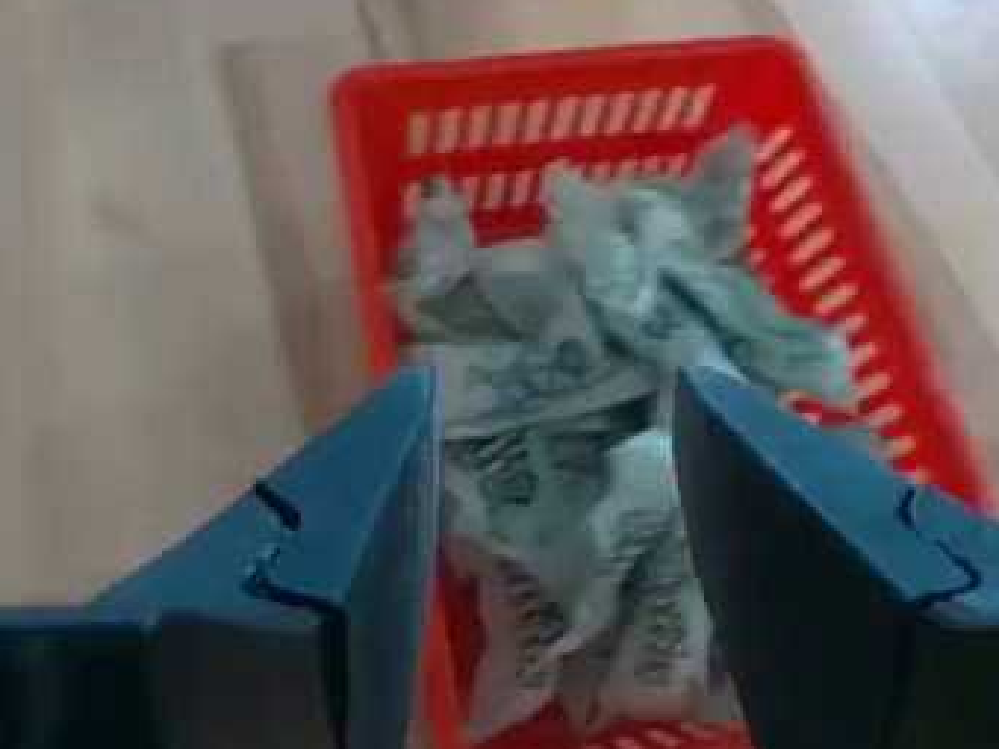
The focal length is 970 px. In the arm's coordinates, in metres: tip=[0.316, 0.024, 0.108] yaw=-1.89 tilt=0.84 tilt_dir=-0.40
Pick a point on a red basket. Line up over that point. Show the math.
Red basket: at (605, 110)
Going straight down, the gripper lands at: (497, 566)
Offset right in the image ≈ 0.024 m
Offset up in the image ≈ 0.103 m
Image right, in the arm's axes = (cos(yaw), sin(yaw)) = (cos(-1.89), sin(-1.89)) = (-0.314, -0.949)
Image up, in the arm's axes = (-sin(yaw), cos(yaw)) = (0.949, -0.314)
Move = offset right × image right + offset up × image up = 0.024 × (-0.314, -0.949) + 0.103 × (0.949, -0.314) = (0.090, -0.055) m
New position = tip + move = (0.316, 0.024) + (0.090, -0.055) = (0.406, -0.031) m
Length of the move = √(0.090² + (-0.055)²) = 0.105 m
Lined up to begin with (within 0.02 m)? 0.105 ≥ 0.02, so no
